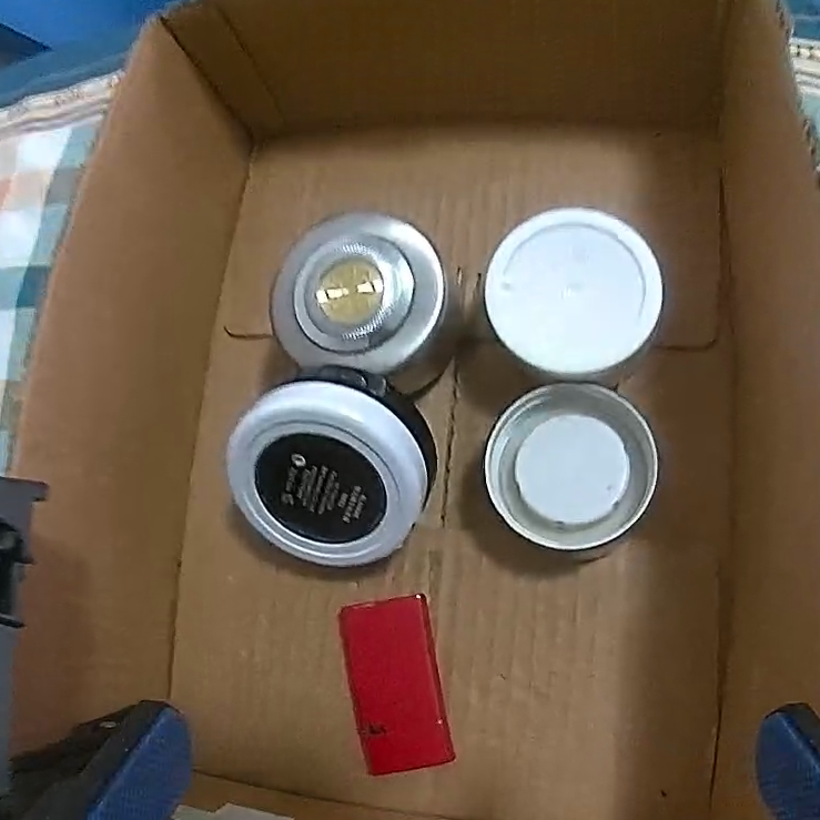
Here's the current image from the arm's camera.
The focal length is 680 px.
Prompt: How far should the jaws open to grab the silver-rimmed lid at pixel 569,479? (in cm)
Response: 6.8 cm

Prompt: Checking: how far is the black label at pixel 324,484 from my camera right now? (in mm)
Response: 252 mm

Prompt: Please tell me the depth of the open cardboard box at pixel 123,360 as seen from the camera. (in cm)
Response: 25.5 cm

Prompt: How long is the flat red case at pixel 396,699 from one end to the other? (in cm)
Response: 7.5 cm

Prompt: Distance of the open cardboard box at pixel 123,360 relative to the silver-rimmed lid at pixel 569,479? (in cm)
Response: 19.1 cm

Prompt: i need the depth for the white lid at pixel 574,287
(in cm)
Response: 25.7 cm

